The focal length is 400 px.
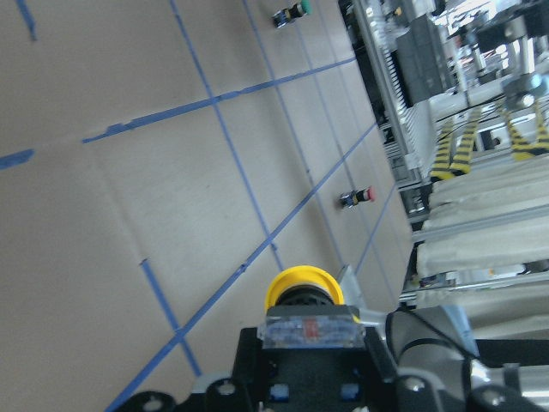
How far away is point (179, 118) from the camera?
1.786ft

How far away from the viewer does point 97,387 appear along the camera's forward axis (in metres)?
0.36

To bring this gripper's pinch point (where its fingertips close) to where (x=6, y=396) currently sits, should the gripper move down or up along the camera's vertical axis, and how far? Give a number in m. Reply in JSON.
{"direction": "down", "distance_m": 0.086}

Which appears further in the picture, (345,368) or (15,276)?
(15,276)

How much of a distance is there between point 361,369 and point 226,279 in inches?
17.17

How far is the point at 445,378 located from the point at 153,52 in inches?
24.64

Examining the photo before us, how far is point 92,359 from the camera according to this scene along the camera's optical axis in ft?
1.19

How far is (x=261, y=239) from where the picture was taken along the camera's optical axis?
2.126 ft

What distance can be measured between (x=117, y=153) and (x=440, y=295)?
201.1 cm

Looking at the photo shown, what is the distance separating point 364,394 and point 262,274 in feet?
1.64

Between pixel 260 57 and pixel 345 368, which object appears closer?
pixel 345 368

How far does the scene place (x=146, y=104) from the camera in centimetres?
49.8

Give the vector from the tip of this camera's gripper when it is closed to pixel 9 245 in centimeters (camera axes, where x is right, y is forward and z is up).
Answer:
(-23.2, 16.7, 2.7)

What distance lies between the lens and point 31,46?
1.258 ft

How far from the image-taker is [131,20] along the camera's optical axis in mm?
510

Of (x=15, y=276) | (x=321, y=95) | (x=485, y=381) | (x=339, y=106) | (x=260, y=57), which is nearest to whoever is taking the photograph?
(x=15, y=276)

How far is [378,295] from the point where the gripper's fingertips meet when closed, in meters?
0.96

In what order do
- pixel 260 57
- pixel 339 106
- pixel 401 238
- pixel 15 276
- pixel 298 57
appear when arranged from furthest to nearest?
pixel 401 238, pixel 339 106, pixel 298 57, pixel 260 57, pixel 15 276

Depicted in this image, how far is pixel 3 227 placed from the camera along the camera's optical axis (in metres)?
0.33

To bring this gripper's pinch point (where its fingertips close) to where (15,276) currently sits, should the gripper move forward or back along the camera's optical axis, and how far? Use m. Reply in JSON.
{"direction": "forward", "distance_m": 0.165}

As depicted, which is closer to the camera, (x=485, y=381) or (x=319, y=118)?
(x=485, y=381)

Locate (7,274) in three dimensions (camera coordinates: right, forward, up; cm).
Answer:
(-21.7, 32.0, -5.4)

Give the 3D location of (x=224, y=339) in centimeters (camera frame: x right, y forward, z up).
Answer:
(-6.9, 51.9, -17.2)

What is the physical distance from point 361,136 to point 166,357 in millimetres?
1011

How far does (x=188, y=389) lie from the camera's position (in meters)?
0.45

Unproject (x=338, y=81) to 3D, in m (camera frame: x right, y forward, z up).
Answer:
(0.185, 1.199, 0.381)

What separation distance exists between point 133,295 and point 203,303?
0.11m
